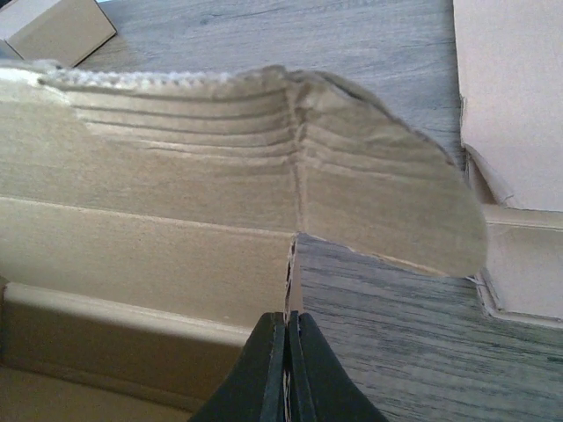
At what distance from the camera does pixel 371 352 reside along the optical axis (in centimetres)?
17.3

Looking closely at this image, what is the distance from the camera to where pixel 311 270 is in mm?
204

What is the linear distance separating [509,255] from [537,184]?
3.8 centimetres

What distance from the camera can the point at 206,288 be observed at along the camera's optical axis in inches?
4.89

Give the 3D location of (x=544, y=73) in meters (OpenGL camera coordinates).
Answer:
(0.168, 0.087, -0.216)

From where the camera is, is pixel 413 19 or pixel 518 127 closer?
pixel 518 127

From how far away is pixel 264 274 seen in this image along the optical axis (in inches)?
4.13

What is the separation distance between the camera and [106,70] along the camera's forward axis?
0.40 m

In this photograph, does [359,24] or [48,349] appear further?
[359,24]

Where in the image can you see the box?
(176, 202)

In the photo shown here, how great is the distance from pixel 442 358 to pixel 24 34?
0.50 m

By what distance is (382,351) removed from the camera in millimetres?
172

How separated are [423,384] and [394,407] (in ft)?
0.06

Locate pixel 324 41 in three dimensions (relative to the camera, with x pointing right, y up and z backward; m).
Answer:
(0.041, 0.158, -0.318)

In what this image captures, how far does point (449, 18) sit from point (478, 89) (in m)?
0.11

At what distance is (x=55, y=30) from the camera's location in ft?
1.30

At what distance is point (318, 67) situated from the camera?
301 mm

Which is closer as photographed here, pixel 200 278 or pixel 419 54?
pixel 200 278
